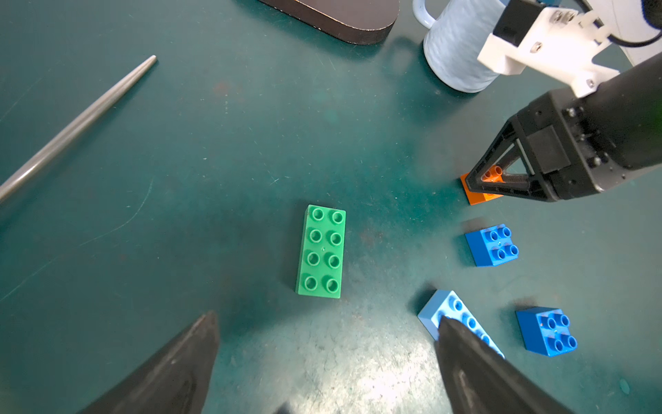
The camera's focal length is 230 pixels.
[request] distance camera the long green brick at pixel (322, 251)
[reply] 7.0 inches
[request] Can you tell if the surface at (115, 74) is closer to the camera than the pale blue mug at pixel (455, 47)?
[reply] yes
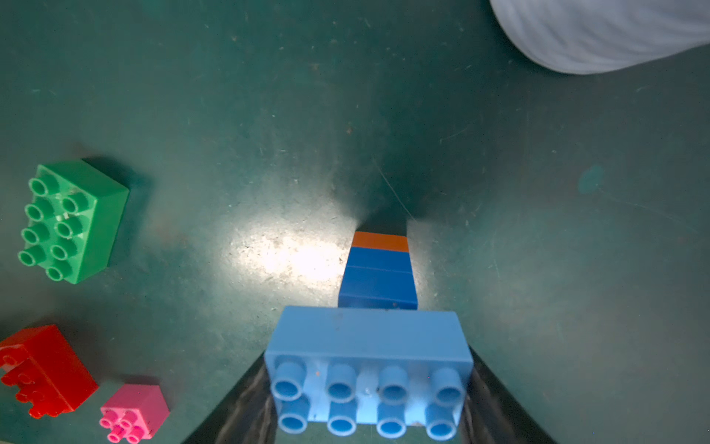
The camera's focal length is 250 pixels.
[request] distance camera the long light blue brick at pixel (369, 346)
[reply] 3.1 inches
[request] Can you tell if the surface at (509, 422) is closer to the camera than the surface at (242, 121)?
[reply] yes
